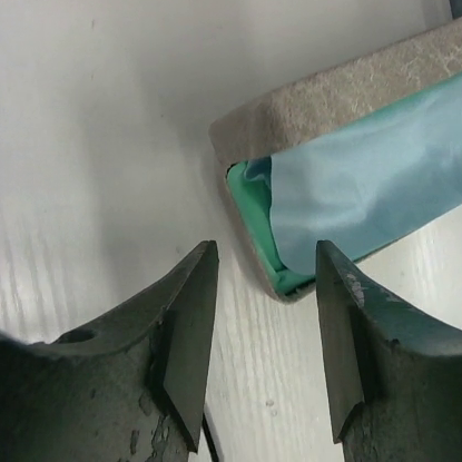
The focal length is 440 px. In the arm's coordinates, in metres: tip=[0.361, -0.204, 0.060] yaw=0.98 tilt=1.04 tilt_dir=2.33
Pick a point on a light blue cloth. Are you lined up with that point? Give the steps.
Light blue cloth: at (365, 184)
Going straight down, the gripper lands at: (228, 249)
Gap right in the image ≈ 0.071 m
Gap up in the image ≈ 0.033 m
Image right, in the arm's axes = (cos(yaw), sin(yaw)) = (cos(0.98), sin(0.98)) = (0.557, 0.830)
Image up, in the arm's axes = (-sin(yaw), cos(yaw)) = (-0.830, 0.557)
Move = gap right × image right + gap up × image up = 0.071 × (0.557, 0.830) + 0.033 × (-0.830, 0.557) = (0.012, 0.077) m
Goal = tip + move = (0.361, -0.204) + (0.012, 0.077) = (0.373, -0.127) m
Distance to move = √(0.012² + 0.077²) = 0.078 m
Lined up (within 0.02 m)? 0.078 ≥ 0.02, so no
